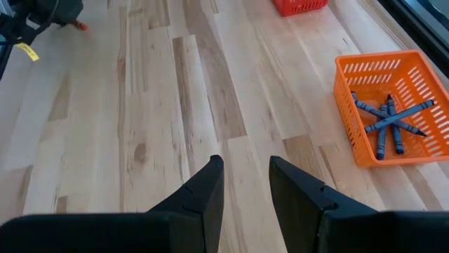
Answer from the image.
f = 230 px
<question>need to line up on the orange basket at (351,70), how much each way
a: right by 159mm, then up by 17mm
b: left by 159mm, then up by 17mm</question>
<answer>a: right by 159mm, then up by 17mm</answer>
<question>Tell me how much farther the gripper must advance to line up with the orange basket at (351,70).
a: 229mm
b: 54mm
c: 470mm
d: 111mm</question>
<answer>a: 229mm</answer>
